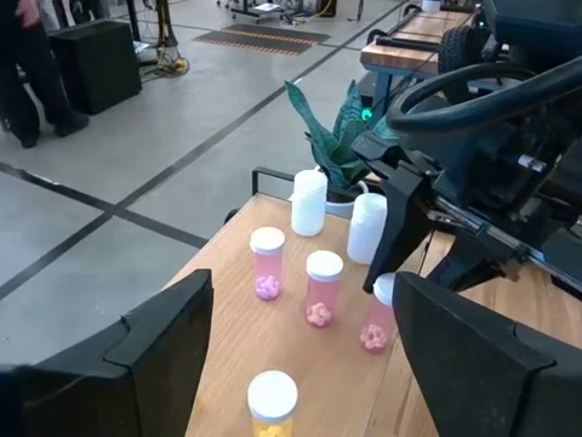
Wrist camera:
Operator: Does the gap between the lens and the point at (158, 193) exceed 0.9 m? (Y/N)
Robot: Y.
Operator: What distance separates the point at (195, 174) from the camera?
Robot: ~2.30 m.
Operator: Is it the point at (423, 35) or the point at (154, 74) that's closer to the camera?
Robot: The point at (423, 35).
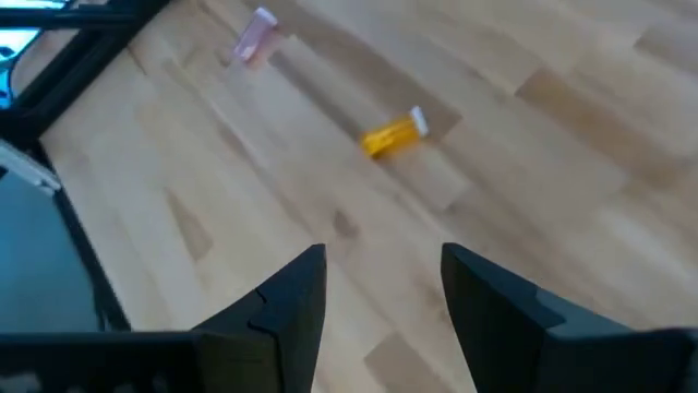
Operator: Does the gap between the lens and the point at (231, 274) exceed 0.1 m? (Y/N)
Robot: Y.
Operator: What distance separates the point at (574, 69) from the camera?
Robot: ~0.31 m.
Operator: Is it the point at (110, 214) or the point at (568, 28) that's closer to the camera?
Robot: The point at (568, 28).
